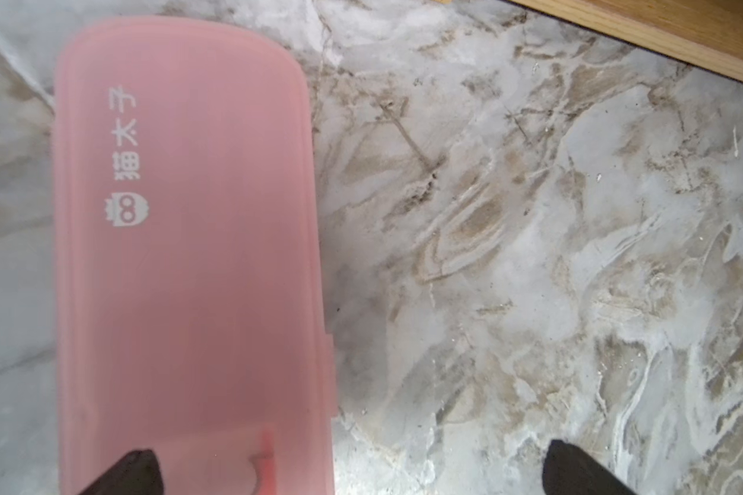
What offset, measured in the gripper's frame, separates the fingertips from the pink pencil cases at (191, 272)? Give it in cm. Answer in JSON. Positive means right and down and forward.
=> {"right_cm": -4.7, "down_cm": -2.8, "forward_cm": 3.8}
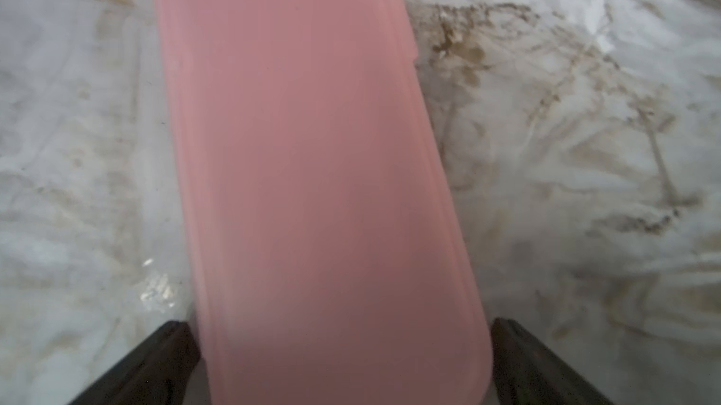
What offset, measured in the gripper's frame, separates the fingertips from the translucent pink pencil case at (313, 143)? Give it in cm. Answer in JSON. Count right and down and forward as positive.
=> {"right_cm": -1.1, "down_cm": -4.3, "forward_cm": 3.6}
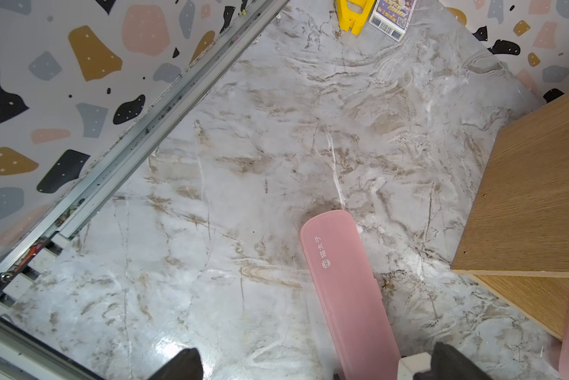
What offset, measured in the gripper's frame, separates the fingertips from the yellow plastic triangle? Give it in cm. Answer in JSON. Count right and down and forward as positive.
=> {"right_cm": 5.2, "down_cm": -18.6, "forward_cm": 39.4}
